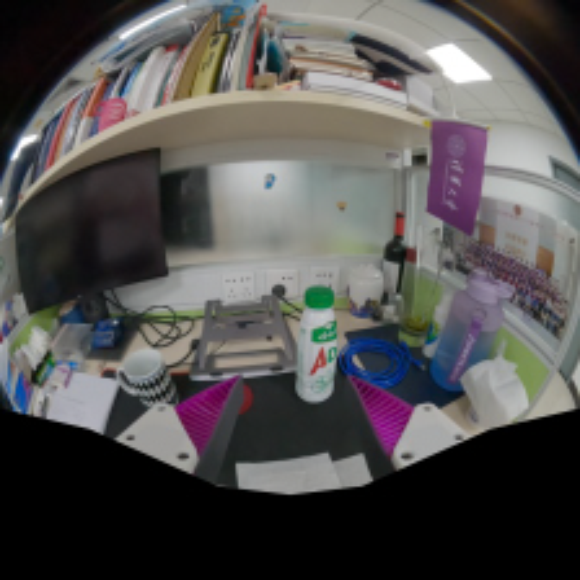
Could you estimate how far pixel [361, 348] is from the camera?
The depth is 47.6 centimetres.
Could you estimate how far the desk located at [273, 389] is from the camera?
The depth is 38.2 centimetres.
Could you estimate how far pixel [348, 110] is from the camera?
The depth is 27.0 centimetres.
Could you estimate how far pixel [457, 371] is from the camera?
The depth is 29.1 centimetres.
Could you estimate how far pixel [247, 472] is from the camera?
The depth is 20.8 centimetres.
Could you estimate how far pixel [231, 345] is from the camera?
The depth is 50.2 centimetres.
